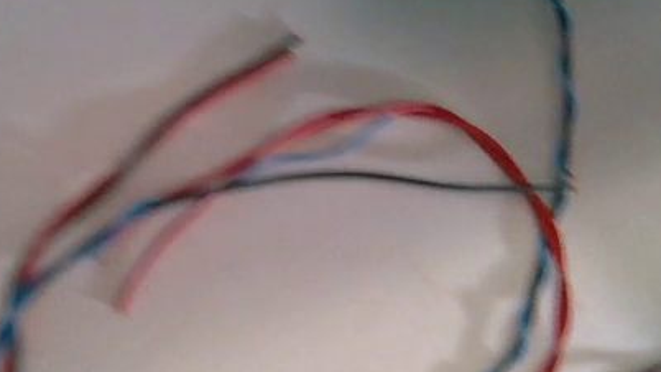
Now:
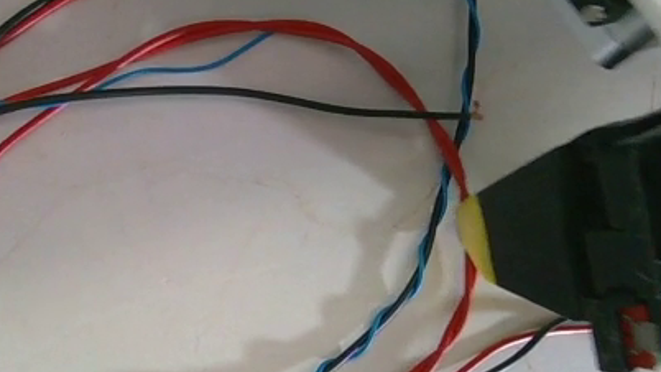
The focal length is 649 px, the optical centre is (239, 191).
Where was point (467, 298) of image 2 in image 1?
[560, 352]
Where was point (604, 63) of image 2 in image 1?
moved
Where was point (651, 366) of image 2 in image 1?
moved
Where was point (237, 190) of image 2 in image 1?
[361, 267]
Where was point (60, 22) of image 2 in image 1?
[206, 119]
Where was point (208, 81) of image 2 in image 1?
[335, 167]
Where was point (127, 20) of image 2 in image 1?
[264, 114]
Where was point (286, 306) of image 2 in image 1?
out of view
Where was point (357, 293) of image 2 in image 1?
[465, 357]
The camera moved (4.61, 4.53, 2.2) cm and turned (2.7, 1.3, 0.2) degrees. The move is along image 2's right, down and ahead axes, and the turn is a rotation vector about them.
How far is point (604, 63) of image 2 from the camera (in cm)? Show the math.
Match in image 1: it moved, so can't triangulate
Estimated depth ≈ 19.9 cm
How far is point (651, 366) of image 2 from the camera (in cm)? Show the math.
Match in image 1: it moved, so can't triangulate
Estimated depth ≈ 18.0 cm
